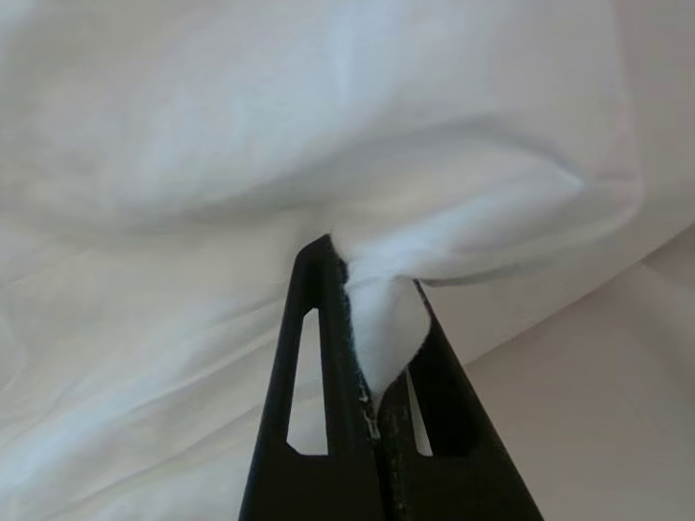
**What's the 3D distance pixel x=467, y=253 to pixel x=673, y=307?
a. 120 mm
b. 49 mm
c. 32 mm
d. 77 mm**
d.

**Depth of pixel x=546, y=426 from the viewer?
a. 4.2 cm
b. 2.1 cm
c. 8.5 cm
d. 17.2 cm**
d.

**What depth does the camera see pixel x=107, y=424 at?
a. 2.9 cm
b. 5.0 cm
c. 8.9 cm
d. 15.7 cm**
d.

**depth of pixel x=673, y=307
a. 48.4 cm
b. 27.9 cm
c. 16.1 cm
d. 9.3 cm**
c.

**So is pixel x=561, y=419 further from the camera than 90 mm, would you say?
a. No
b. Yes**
b.

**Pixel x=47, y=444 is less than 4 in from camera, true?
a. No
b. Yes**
a.

